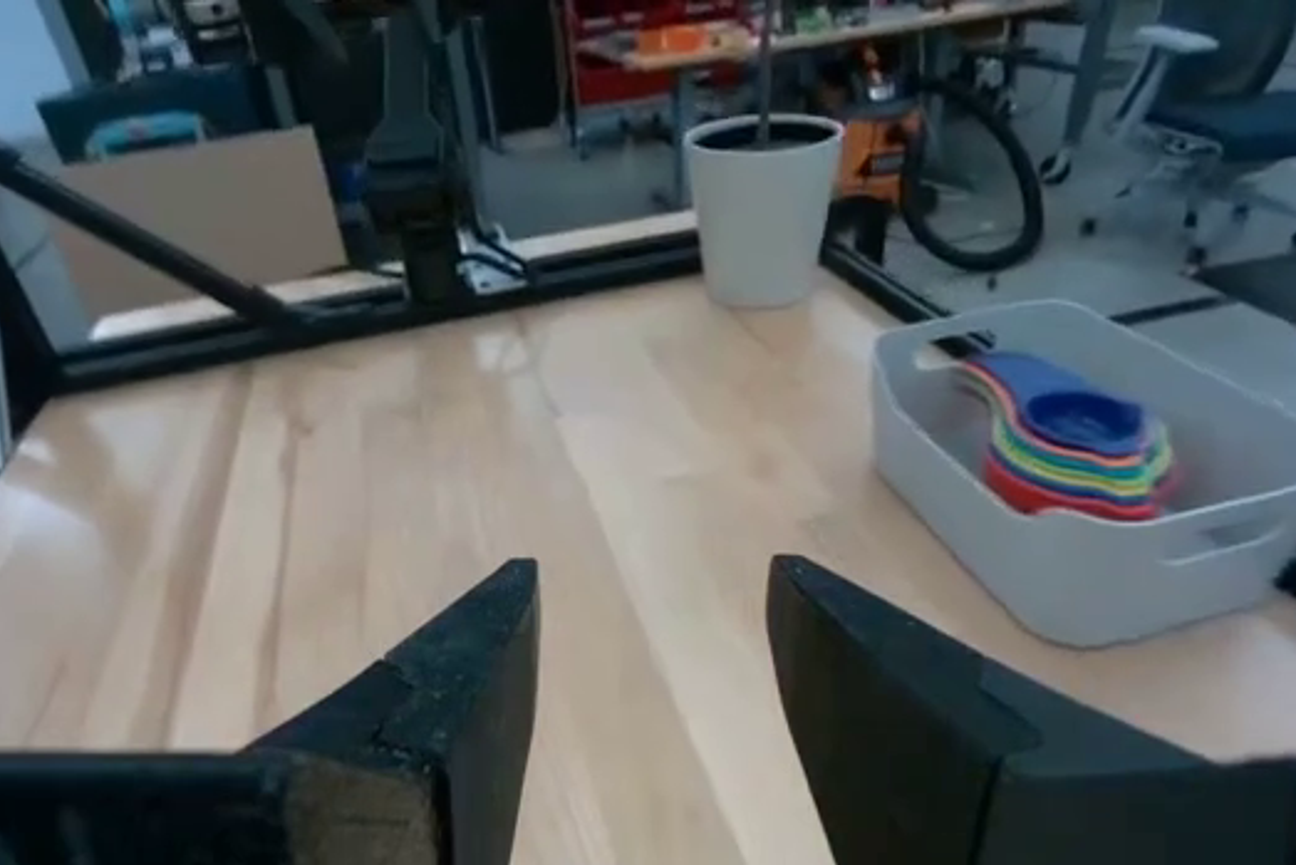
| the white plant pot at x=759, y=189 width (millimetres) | 104 |
